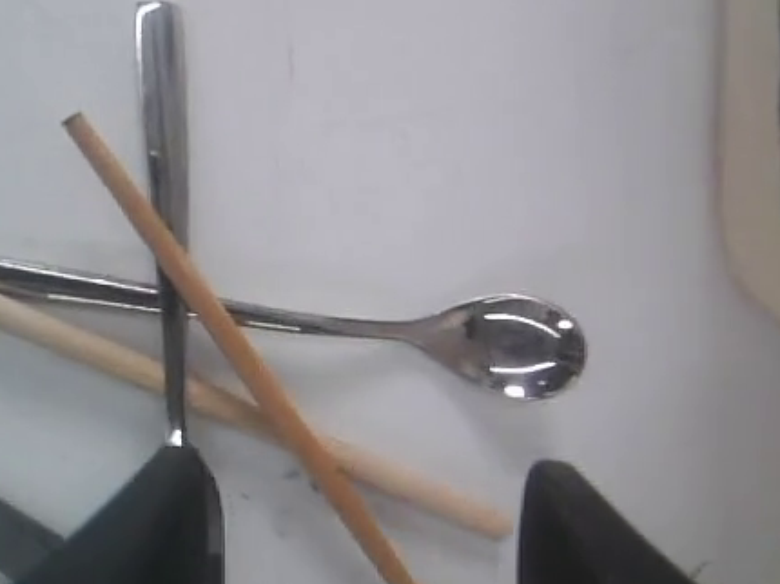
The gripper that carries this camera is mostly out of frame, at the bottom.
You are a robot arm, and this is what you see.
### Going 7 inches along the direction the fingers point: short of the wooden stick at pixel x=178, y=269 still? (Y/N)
N

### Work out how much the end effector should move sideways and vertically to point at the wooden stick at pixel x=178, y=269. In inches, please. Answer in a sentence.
To center the wooden stick at pixel x=178, y=269 on the tool axis, the gripper moves 1.8 inches left and 0.4 inches up.

